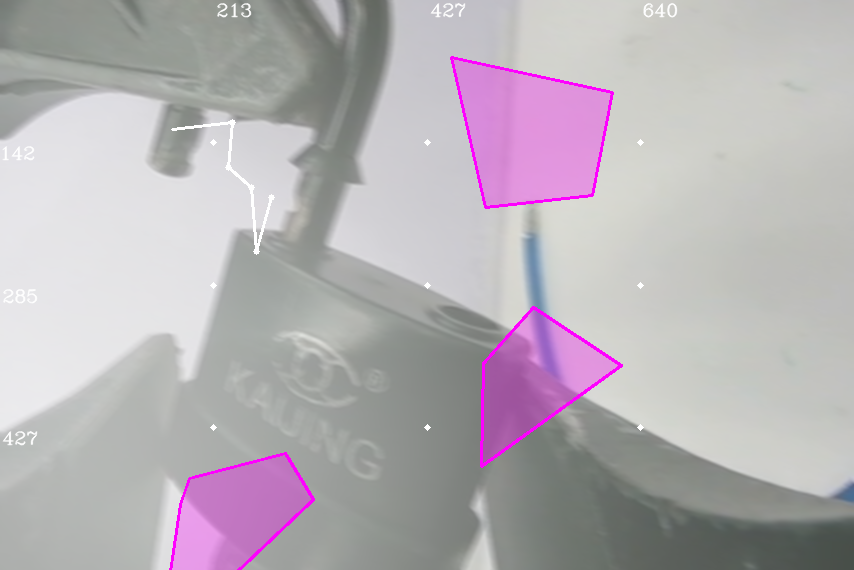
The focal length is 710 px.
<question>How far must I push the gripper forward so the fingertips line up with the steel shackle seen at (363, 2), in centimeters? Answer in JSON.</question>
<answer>{"estimate_cm": 2.6}</answer>
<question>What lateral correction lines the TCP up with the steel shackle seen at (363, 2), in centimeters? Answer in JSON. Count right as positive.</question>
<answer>{"right_cm": 0.7}</answer>
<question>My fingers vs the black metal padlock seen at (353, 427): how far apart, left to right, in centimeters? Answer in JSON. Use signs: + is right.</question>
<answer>{"right_cm": 0.5}</answer>
